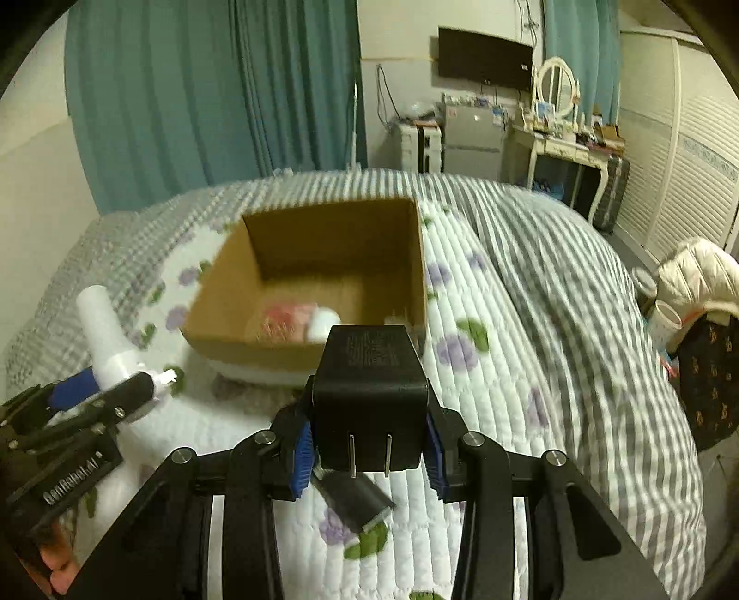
Q1. Check: the surface at x=550, y=218 nearer than 20 centimetres to camera? Answer yes or no.
A1. No.

Q2. Check: the surface at x=230, y=93 nearer than 65 centimetres to camera? Answer yes or no.
A2. No.

Q3. Check: the surface at x=411, y=366 nearer than 20 centimetres to camera? Answer yes or no.
A3. Yes.

Q4. Check: the surface at x=556, y=231 nearer than 15 centimetres to camera? Answer yes or no.
A4. No.

Q5. Check: the surface at x=250, y=249 nearer than 50 centimetres to camera? Answer yes or no.
A5. Yes.

Q6. Check: the surface at x=311, y=108 nearer than 80 centimetres to camera? Answer yes or no.
A6. No.

